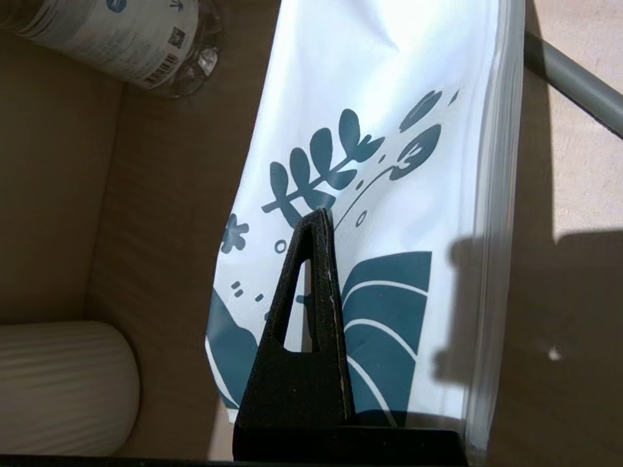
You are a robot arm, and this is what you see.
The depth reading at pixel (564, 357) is 15.4 cm.
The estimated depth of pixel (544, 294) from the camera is 15.9 cm.
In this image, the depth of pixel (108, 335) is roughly 26.9 cm.
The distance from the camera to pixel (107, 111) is 29.9 cm.
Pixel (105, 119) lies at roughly 29.8 cm from the camera.
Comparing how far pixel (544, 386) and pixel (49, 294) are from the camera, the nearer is pixel (544, 386).
